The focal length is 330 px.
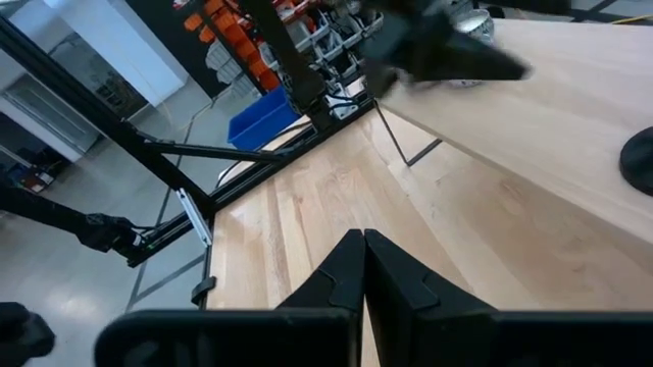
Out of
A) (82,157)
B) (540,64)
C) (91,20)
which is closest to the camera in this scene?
(540,64)

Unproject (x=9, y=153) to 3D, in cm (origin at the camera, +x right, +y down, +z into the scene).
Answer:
(-480.6, -50.5, 494.0)

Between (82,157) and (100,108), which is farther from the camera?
(82,157)

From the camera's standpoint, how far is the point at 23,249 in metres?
5.320

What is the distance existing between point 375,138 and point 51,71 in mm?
627

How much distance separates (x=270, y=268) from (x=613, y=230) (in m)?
0.491

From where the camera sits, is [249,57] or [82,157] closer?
[249,57]

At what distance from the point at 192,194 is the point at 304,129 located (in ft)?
1.052

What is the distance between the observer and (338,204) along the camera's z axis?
1.992ft

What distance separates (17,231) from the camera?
5.104 meters

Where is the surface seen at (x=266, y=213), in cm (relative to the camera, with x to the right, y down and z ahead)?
(-13.2, 5.9, 71.9)

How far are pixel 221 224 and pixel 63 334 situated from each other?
3.199 meters

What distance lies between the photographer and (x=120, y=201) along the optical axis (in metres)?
4.087

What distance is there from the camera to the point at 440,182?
1.675 feet

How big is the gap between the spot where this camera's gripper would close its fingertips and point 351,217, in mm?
459

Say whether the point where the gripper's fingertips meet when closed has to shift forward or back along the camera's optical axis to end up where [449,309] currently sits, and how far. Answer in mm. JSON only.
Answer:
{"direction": "back", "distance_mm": 52}

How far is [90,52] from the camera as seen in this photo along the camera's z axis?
4.750 metres

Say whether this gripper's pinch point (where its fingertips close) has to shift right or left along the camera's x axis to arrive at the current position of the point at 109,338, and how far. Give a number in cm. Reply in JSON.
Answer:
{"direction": "left", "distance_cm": 3.4}

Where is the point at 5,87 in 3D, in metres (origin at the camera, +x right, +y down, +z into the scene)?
(-4.572, -1.416, 4.648)

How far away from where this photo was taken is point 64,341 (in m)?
2.810

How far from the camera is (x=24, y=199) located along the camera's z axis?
0.664 meters

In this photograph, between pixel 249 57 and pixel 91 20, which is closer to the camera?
pixel 249 57

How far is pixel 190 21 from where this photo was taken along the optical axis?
100.11 inches

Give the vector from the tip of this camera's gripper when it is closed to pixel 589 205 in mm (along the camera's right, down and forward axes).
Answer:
(171, -6, 118)

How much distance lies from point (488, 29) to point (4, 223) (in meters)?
7.100

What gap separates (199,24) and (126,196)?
2.574 metres

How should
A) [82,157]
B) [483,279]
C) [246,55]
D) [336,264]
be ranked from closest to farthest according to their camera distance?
[336,264], [483,279], [246,55], [82,157]
